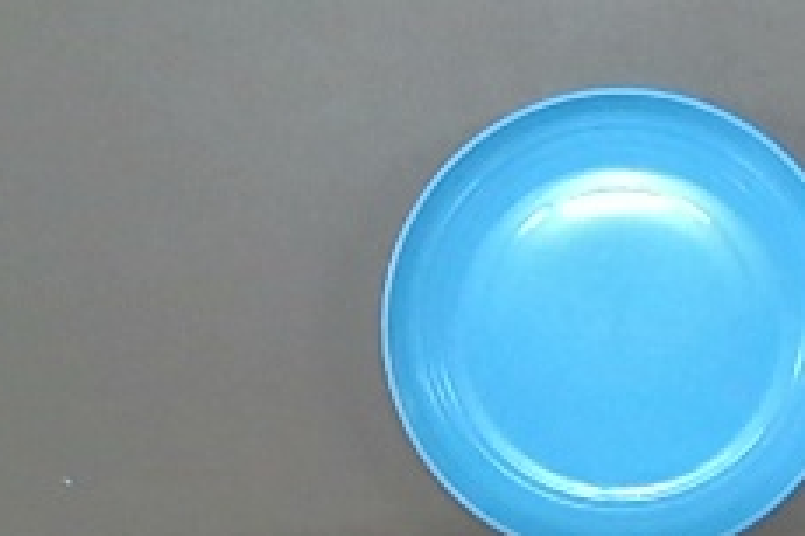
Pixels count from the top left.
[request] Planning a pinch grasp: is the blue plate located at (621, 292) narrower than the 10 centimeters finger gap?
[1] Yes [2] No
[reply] [2] No
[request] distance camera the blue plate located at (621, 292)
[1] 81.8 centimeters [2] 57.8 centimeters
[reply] [2] 57.8 centimeters
